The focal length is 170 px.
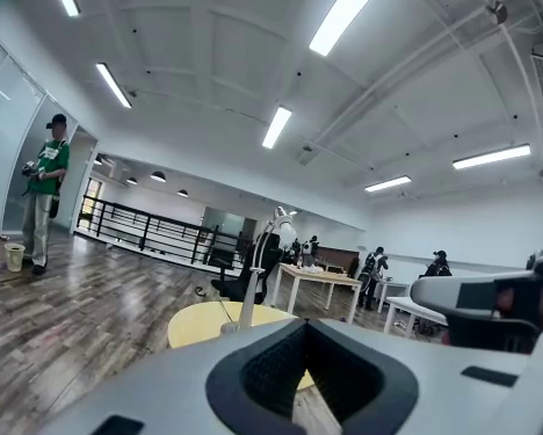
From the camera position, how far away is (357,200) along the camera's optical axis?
503.5 centimetres

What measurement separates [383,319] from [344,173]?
3780 mm

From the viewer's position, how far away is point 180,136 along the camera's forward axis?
408.0 cm

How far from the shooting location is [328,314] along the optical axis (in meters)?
2.720

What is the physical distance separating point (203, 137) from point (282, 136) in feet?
6.417

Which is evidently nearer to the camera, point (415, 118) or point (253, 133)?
point (415, 118)

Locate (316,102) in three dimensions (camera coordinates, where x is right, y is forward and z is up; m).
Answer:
(0.729, 2.809, 2.092)

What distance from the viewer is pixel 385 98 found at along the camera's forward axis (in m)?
1.936

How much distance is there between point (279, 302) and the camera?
301.3 cm

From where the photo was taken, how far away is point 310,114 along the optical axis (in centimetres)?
312.1

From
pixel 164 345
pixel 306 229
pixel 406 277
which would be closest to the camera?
pixel 164 345

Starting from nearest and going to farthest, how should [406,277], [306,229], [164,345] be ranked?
1. [164,345]
2. [406,277]
3. [306,229]

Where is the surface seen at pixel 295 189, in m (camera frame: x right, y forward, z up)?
(0.627, 4.672, 0.757)

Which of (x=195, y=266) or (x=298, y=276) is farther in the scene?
(x=195, y=266)

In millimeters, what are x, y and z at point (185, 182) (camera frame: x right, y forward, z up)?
(-2827, 5588, 1144)

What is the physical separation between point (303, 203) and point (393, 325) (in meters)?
3.597

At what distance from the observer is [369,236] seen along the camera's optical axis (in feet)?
16.252

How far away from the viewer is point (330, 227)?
22.313 feet

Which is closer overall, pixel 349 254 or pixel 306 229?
pixel 349 254

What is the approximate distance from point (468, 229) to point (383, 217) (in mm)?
2476

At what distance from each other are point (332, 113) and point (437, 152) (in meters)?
2.165

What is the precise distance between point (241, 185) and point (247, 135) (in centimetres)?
132.6

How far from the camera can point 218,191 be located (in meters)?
5.762
